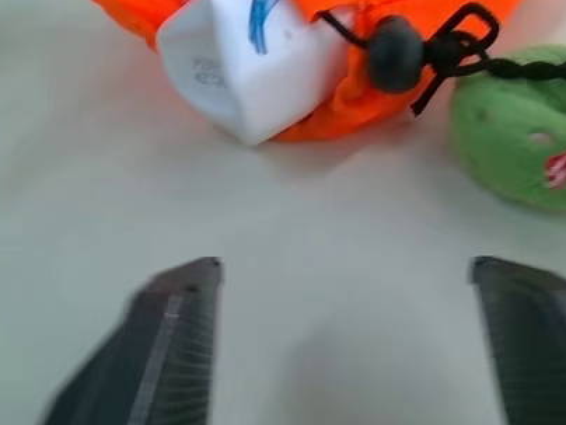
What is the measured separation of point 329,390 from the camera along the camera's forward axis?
104mm

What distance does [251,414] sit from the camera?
0.101 m

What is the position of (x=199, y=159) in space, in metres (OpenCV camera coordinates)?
(-0.025, -0.016, 0.171)

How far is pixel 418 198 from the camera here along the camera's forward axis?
0.146 meters

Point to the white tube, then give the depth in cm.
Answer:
[240,56], 14.6 cm

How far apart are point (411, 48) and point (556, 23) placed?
73 millimetres

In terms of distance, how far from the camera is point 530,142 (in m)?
0.133

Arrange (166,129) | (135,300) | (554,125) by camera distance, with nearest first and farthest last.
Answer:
(135,300)
(554,125)
(166,129)

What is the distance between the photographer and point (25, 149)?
18.6cm

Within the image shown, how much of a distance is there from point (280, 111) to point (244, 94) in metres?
0.014

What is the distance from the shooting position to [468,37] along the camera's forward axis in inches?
6.08

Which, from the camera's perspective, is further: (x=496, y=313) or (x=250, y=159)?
(x=250, y=159)

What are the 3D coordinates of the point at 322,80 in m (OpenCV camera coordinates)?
(0.012, -0.037, 0.160)

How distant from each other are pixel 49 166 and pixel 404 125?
0.365 feet

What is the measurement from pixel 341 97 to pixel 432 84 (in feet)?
0.086

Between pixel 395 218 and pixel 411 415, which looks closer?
pixel 411 415

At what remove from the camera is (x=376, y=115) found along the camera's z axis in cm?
16.5

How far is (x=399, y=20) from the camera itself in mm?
149
